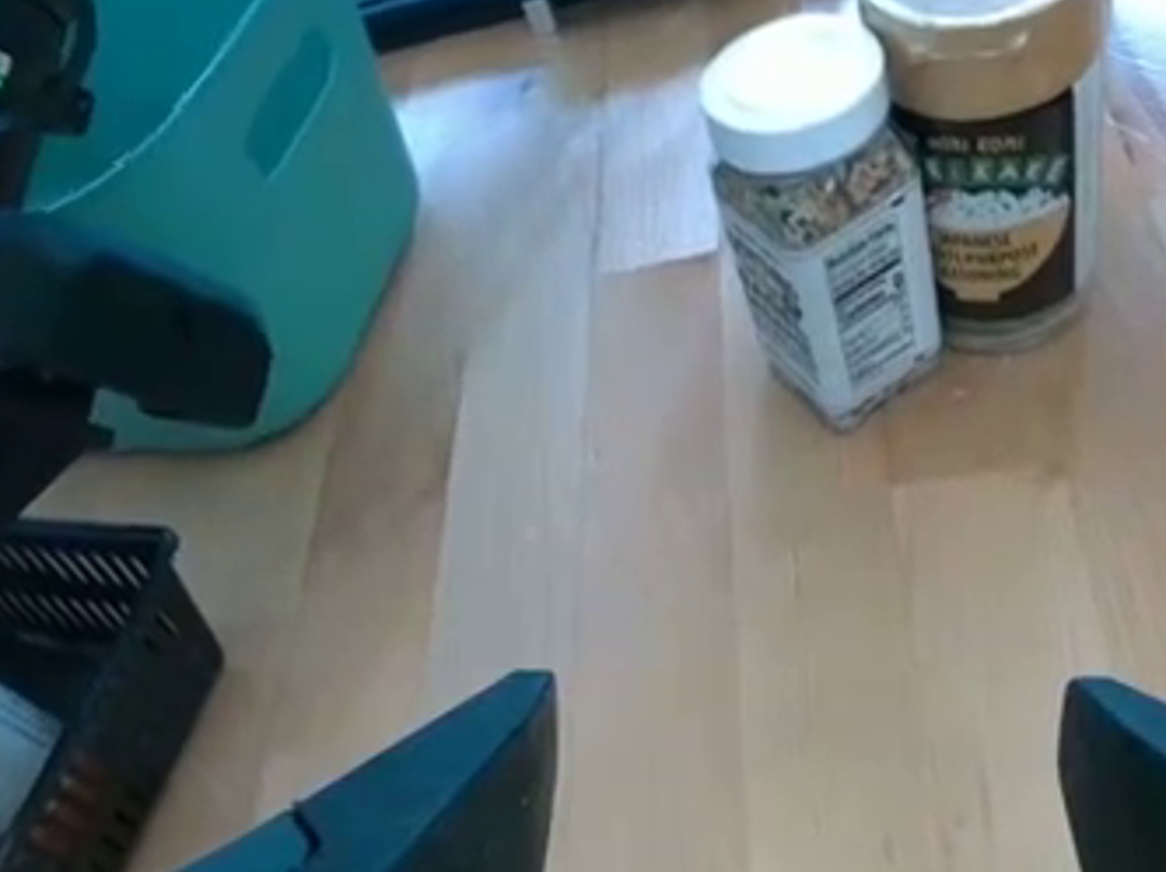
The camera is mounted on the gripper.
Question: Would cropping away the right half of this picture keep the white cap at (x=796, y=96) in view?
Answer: No

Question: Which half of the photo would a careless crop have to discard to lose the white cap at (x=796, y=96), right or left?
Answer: Right

